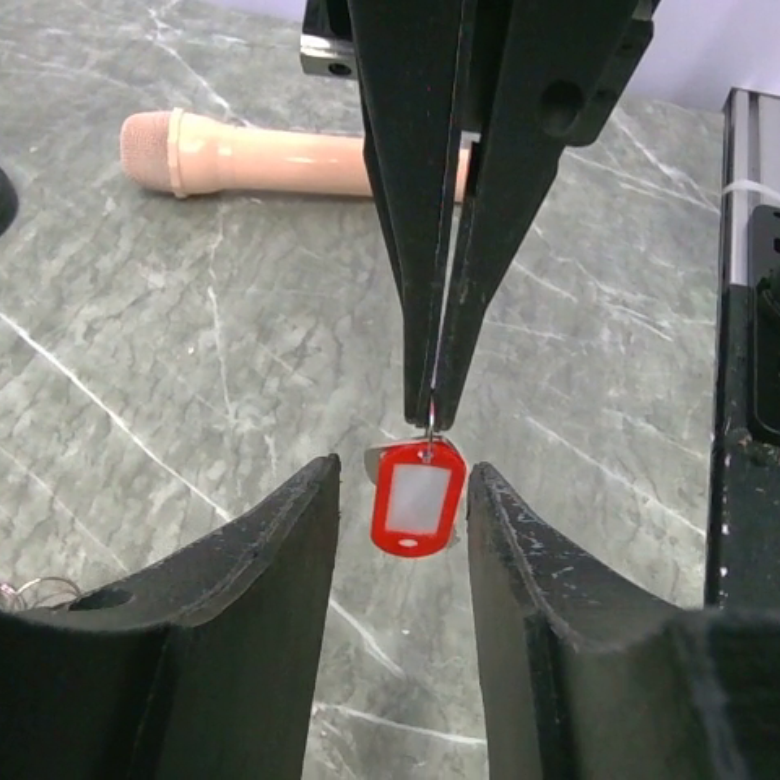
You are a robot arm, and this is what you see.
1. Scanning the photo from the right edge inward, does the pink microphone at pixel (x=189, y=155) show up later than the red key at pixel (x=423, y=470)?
yes
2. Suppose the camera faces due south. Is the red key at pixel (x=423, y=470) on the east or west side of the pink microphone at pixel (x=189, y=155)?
west
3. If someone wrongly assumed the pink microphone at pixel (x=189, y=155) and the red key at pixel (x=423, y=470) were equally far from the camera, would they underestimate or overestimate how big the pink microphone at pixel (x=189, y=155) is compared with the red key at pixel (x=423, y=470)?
underestimate
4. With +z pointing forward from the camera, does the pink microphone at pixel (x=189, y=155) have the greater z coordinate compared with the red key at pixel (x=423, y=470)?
yes
